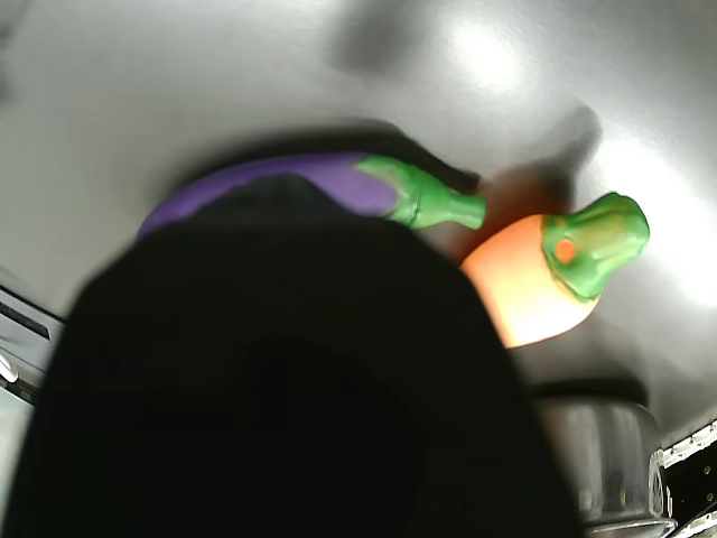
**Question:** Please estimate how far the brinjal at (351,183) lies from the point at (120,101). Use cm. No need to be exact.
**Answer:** 10

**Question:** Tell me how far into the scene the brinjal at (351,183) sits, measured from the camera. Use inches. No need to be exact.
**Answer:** 6

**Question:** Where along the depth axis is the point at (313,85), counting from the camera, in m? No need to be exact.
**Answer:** 0.16

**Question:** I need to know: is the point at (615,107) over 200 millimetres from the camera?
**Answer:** nope

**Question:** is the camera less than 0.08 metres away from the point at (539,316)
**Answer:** nope

